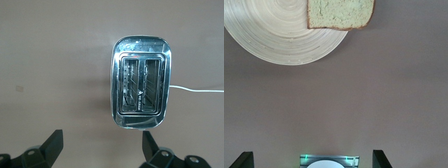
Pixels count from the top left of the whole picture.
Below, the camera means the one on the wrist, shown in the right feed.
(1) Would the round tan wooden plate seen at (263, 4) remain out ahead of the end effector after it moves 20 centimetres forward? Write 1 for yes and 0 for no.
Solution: 1
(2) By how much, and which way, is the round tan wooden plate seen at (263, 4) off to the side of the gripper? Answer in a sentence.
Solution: With respect to the gripper tips, the lateral displacement of the round tan wooden plate seen at (263, 4) is 13.4 centimetres left.
